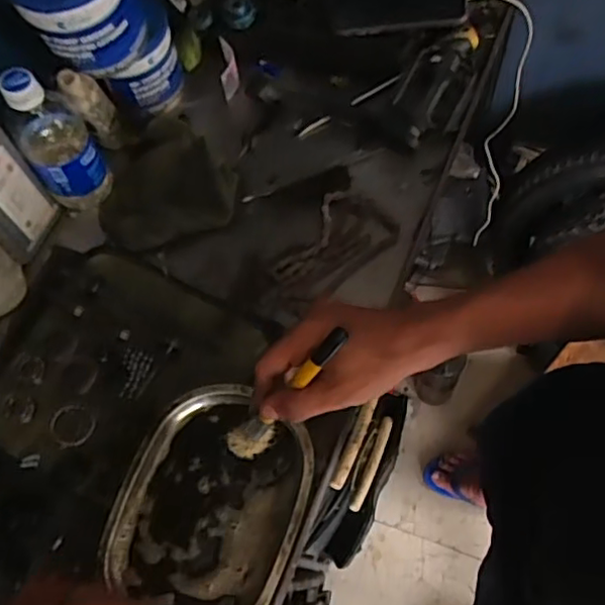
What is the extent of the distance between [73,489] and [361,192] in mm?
407

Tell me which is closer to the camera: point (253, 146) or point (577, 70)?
point (253, 146)

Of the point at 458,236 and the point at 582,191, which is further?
the point at 458,236

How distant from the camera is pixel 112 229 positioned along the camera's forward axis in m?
0.72

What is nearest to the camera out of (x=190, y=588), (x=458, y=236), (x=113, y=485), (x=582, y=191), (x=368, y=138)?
(x=190, y=588)

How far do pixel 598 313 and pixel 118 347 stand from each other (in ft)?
1.48

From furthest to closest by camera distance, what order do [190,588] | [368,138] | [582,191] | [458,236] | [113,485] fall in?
1. [458,236]
2. [582,191]
3. [368,138]
4. [113,485]
5. [190,588]

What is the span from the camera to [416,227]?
68.0cm

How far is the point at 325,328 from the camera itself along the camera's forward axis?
48.2 cm

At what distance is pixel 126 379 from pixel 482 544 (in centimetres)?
98.0

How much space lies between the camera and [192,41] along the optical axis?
0.78 metres

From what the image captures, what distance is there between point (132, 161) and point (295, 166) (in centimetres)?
17.2

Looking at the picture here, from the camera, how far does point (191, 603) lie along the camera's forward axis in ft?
1.79

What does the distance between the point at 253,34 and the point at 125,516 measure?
52.9 cm

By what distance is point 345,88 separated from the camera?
764 mm

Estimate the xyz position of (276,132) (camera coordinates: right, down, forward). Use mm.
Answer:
(-25, -190, 756)

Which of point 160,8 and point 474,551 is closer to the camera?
point 160,8

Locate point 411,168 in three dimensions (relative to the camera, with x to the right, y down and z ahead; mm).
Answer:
(124, -148, 714)

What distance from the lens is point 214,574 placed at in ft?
1.81

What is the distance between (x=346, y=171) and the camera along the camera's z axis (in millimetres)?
714

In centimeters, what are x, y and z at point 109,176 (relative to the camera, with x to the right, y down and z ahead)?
(-20.2, -13.3, 74.2)

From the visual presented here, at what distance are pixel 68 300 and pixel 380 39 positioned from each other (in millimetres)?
427

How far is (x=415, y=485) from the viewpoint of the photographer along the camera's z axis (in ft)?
4.56
